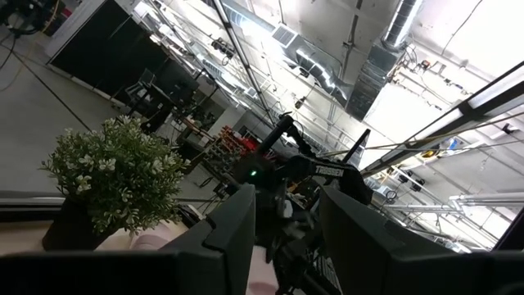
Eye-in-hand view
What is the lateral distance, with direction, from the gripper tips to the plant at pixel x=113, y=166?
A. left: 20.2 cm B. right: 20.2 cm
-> A
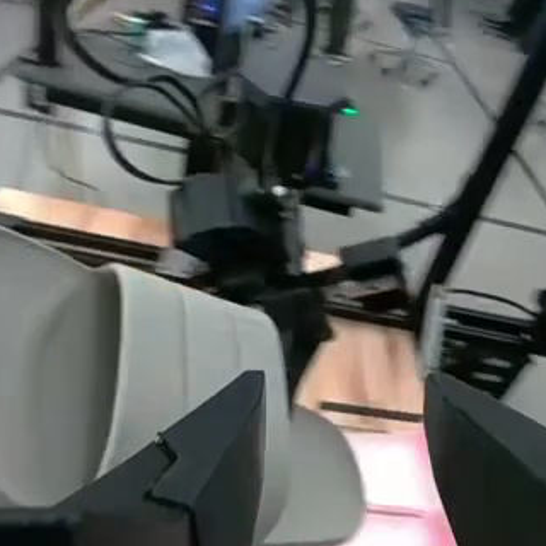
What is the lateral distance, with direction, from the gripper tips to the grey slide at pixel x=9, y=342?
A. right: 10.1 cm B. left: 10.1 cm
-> B
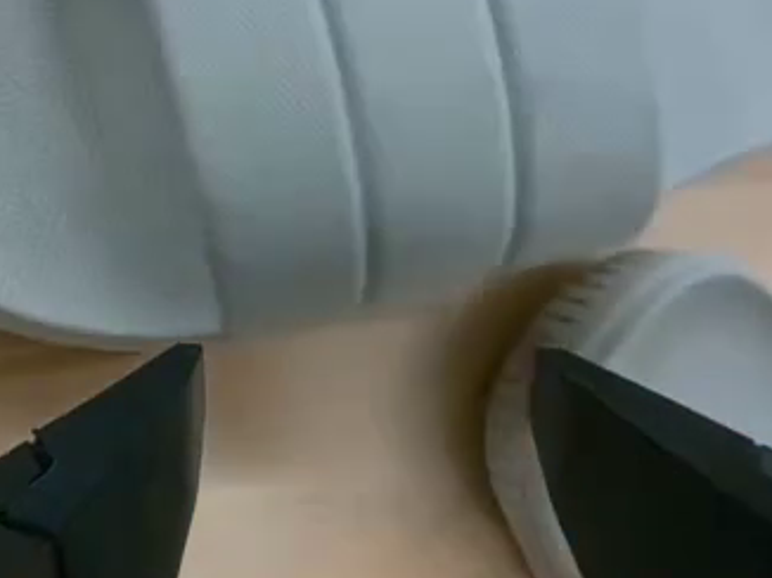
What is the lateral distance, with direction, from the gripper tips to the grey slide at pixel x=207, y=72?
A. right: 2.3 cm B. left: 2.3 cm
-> B
